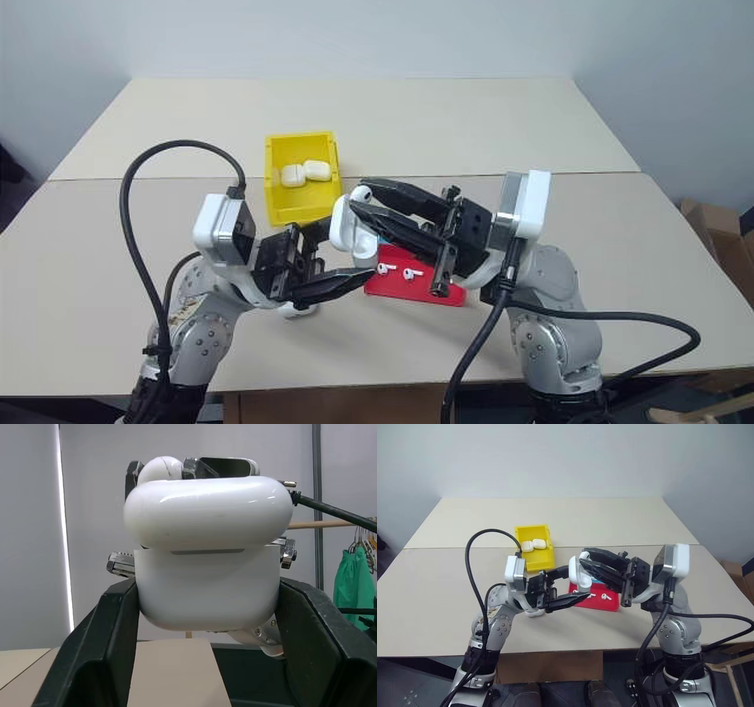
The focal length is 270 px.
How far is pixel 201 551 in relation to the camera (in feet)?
0.284

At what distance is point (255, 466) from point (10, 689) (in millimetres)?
525

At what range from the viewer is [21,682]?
46.6 centimetres

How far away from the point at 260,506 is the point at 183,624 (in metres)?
0.046

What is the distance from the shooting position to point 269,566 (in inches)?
3.42

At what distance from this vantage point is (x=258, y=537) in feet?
0.254

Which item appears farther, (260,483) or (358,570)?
(358,570)

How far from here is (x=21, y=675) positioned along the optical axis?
0.496 metres

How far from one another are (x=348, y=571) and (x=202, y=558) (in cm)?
96.4

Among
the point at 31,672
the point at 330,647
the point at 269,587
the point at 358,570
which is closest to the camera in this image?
the point at 330,647

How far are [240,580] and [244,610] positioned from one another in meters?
0.010

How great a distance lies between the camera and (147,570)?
3.53 inches

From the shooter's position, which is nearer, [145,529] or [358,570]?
[145,529]

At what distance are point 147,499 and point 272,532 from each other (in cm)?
3.7

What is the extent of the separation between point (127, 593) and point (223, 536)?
0.113 ft

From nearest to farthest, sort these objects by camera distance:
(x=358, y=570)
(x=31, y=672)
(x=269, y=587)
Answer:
(x=269, y=587), (x=31, y=672), (x=358, y=570)

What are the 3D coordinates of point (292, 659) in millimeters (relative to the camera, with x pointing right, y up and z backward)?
(31, -28, -80)

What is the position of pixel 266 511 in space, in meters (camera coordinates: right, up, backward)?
(0.021, 0.015, -0.072)

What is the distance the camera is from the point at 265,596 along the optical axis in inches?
3.44

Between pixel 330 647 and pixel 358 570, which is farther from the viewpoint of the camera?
pixel 358 570

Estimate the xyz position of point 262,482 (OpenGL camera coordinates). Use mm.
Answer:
(20, 23, -75)

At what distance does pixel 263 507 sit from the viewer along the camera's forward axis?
0.237ft

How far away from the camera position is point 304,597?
76 mm
